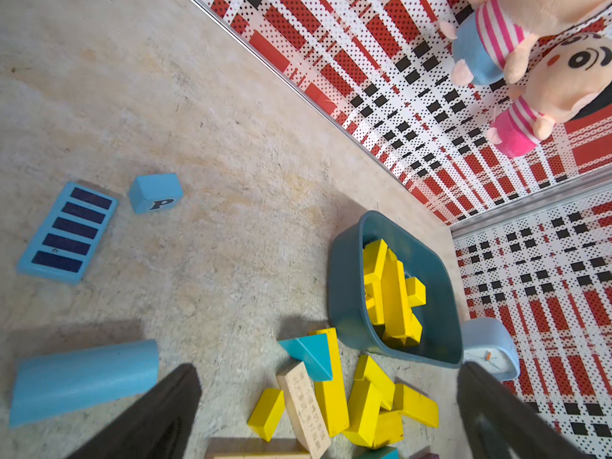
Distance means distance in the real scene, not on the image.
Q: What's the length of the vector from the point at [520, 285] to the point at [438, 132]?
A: about 431 mm
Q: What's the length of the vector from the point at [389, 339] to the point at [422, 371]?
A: about 124 mm
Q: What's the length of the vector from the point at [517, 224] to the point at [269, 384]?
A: about 769 mm
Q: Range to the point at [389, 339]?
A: about 352 mm
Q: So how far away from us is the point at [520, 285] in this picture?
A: about 643 mm
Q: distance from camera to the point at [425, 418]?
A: about 357 mm
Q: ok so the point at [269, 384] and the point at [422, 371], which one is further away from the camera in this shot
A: the point at [422, 371]
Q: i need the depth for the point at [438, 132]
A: about 548 mm
